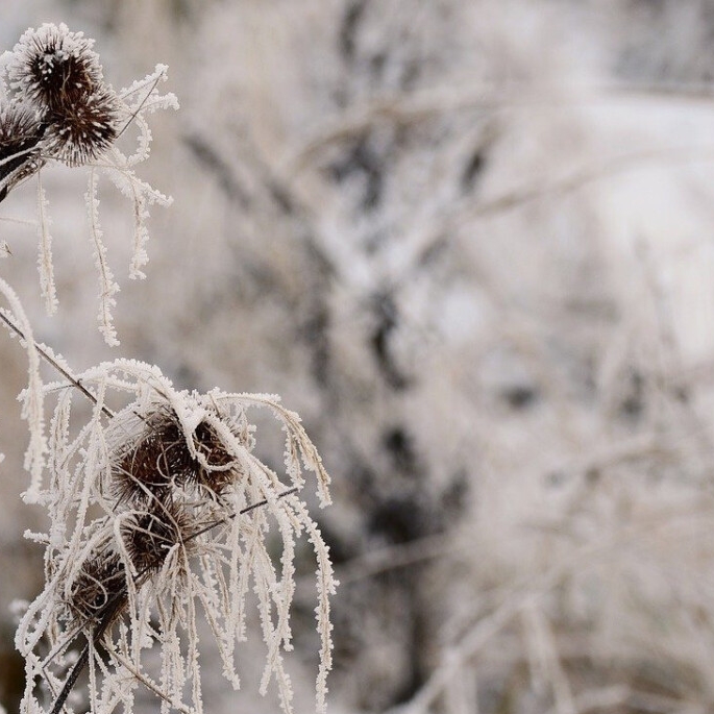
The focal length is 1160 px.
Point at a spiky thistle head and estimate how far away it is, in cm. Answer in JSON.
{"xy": [169, 454], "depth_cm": 27.9}
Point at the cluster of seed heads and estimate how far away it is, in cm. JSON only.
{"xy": [19, 137], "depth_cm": 25.2}
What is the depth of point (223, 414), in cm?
28.1
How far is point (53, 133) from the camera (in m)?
0.252
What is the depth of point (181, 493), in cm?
28.2
